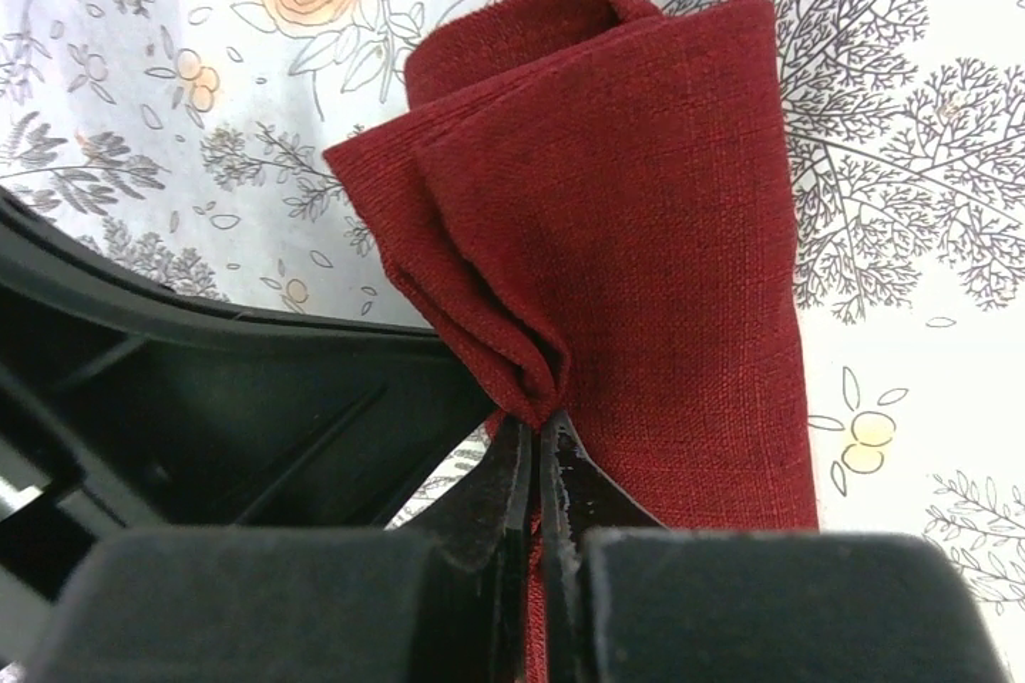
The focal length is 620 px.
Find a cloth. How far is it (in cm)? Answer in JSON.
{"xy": [571, 192], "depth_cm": 12.6}
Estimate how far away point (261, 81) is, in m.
0.172
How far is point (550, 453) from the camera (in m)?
0.112
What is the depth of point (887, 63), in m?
0.125
